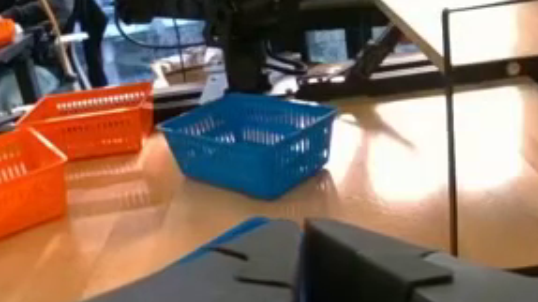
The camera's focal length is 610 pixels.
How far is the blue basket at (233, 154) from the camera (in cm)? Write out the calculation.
True size ≈ 17.1 cm
Edge pixels: (163, 132), (328, 157)
Size in pixels = √((328 − 163)² + (157 − 132)²) = 167 px
Depth = focal length × true size / size in pixels = 610 × 17.1 / 167 = 62.5 cm
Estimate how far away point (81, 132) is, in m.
0.74
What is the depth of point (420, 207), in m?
0.48
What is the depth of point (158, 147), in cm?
74.9
